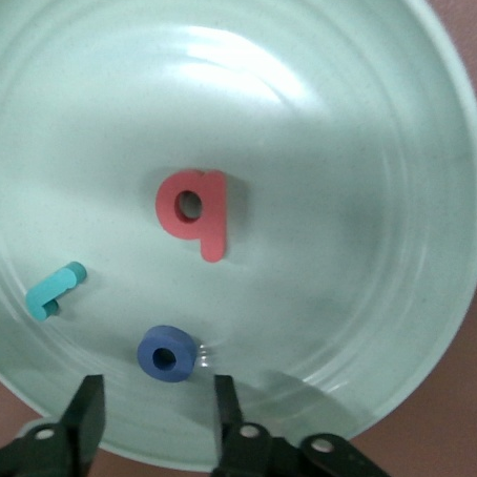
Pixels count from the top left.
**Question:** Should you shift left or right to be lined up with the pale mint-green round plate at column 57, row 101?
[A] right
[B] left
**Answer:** B

